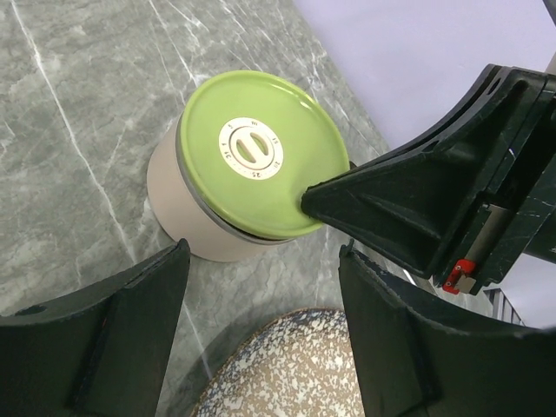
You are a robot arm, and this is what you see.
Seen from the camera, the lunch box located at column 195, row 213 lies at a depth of 20.0 centimetres.
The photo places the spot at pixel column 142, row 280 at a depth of 10.0 centimetres.
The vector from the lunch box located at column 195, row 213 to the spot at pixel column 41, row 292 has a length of 9.3 centimetres.
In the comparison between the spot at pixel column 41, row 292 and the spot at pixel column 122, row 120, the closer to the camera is the spot at pixel column 41, row 292.
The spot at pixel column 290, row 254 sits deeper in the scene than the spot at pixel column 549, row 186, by 18.1 centimetres.
